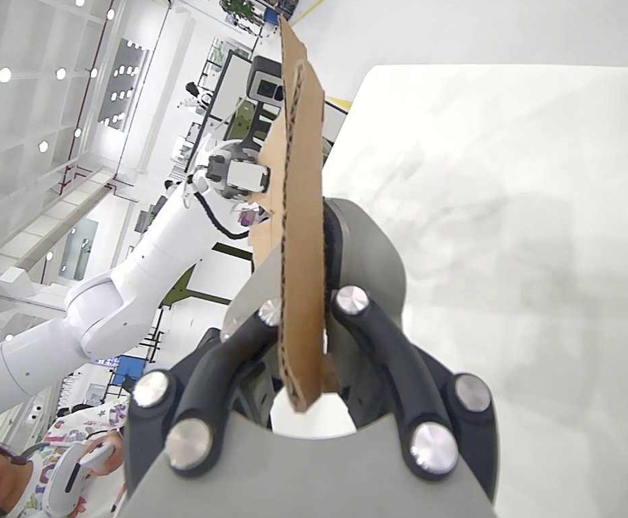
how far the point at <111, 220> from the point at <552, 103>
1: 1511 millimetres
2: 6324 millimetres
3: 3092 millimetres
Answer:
2
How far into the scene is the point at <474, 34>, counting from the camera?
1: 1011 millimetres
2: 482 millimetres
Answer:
1
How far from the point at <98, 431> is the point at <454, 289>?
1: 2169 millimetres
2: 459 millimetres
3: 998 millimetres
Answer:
3
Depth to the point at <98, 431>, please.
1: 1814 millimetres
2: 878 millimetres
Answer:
2
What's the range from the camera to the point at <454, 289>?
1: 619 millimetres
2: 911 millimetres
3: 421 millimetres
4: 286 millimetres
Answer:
4
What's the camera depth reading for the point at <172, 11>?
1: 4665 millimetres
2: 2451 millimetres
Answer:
1
